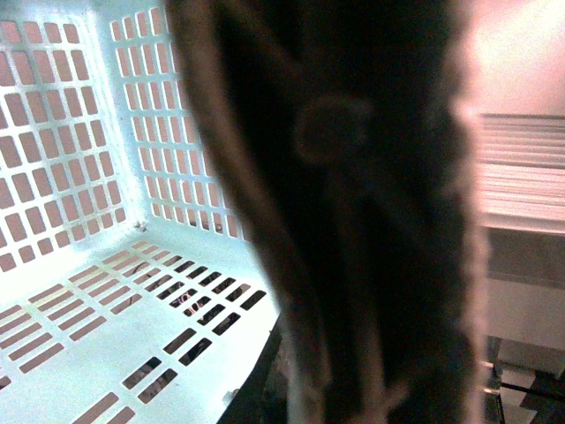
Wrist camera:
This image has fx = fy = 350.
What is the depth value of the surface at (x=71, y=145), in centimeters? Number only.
28.0
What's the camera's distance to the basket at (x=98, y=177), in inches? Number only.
11.9
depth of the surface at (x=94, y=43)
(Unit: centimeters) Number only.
27.0
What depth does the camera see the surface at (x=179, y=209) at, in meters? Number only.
0.315
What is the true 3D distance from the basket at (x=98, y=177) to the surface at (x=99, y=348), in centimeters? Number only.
14.6
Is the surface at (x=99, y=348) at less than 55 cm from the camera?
Yes
